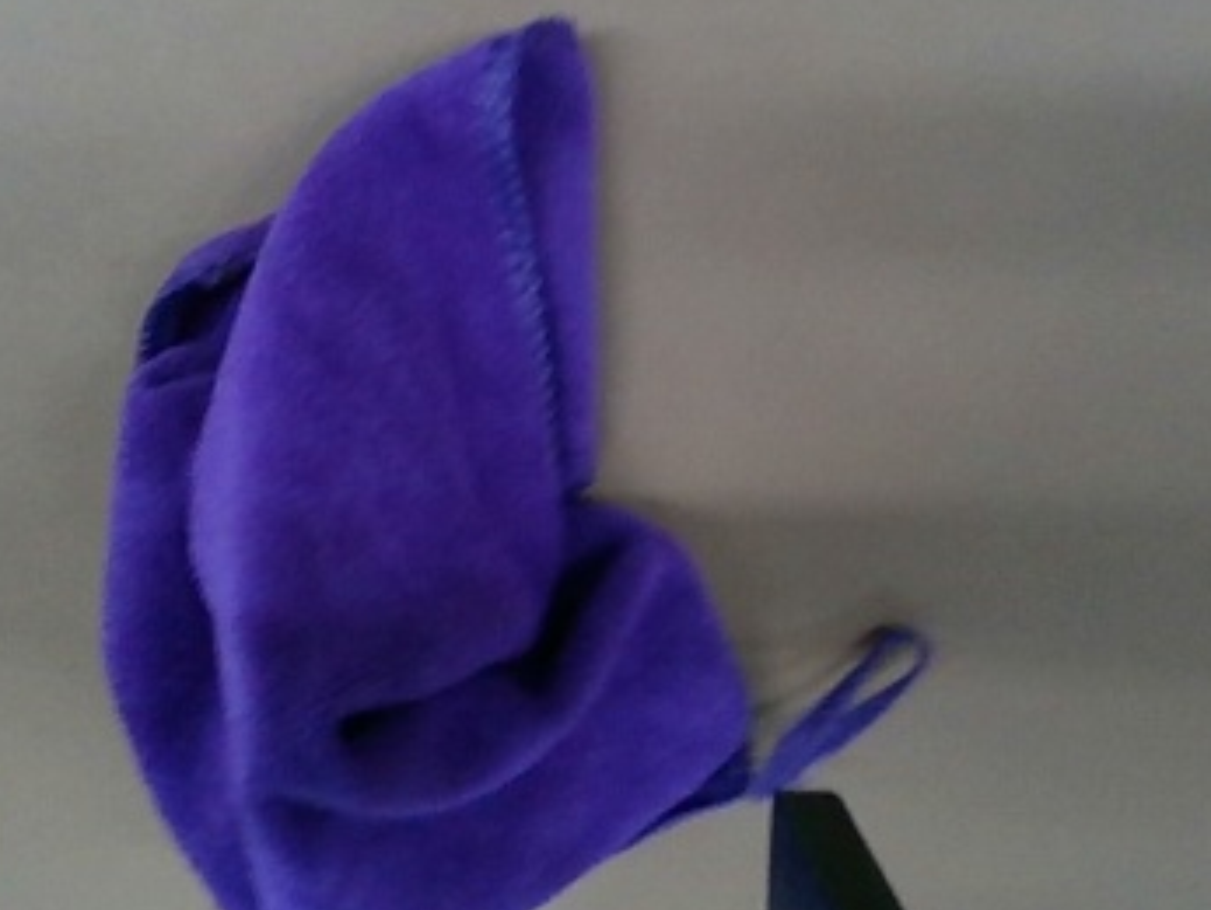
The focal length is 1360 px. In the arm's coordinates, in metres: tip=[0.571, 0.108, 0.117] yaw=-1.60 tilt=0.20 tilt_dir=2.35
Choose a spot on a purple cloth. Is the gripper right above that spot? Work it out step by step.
Purple cloth: pixel (421, 677)
Spot straight below the gripper: (458, 581)
Offset right in the image: about -0.005 m
Offset up in the image: about -0.011 m
Image right, in the arm's axes = (cos(yaw), sin(yaw)) = (cos(-1.60), sin(-1.60)) = (-0.029, -1.000)
Image up, in the arm's axes = (-sin(yaw), cos(yaw)) = (1.000, -0.029)
Move = offset right * image right + offset up * image up = -0.005 * (-0.029, -1.000) + (-0.011) * (1.000, -0.029) = (-0.011, 0.005) m
Goal = tip + move = (0.571, 0.108) + (-0.011, 0.005) = (0.560, 0.113) m
Distance to move = sqrt((-0.011)^2 + 0.005^2) = 0.012 m
Lined up (within 0.02 m)? 0.012 < 0.02, so yes
